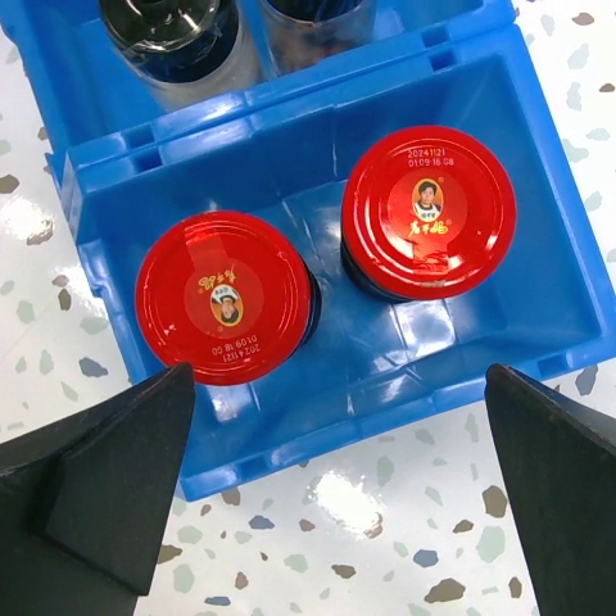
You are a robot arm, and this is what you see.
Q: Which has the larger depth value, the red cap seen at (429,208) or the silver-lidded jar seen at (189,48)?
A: The silver-lidded jar
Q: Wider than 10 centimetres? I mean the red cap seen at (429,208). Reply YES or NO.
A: NO
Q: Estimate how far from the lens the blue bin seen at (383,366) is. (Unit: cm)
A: 32.2 centimetres
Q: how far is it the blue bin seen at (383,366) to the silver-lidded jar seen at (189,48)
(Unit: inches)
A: 8.0 inches
